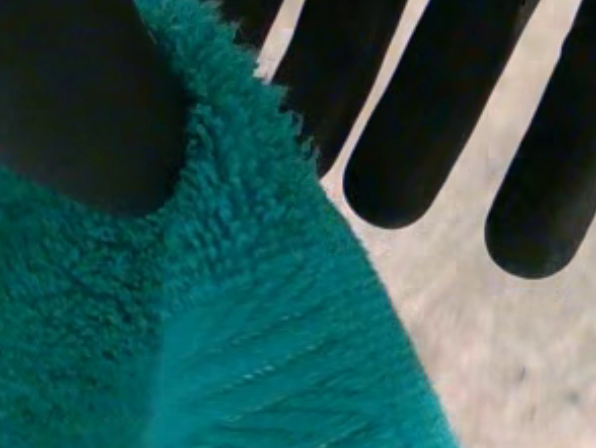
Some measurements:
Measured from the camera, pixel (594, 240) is 23.3 in away.
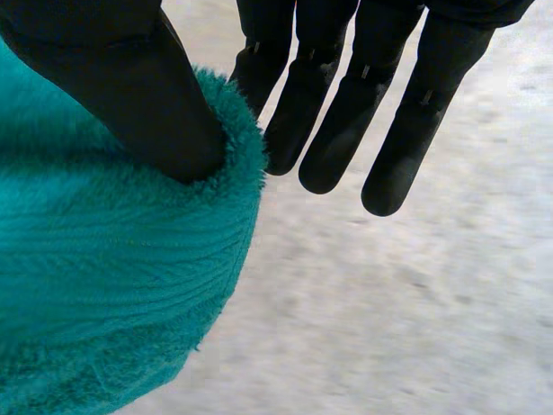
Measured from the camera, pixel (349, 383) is 19.6 in away.
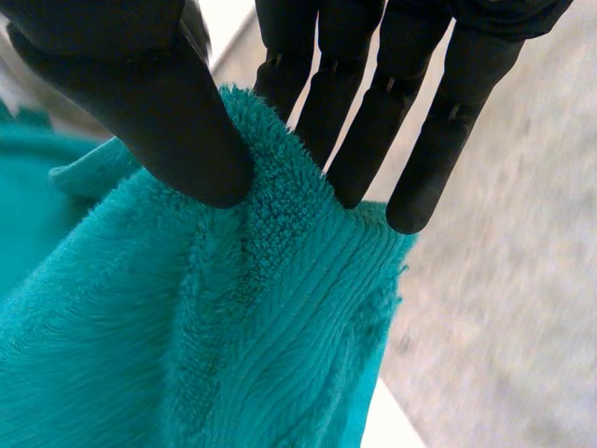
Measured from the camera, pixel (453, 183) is 22.5 in away.
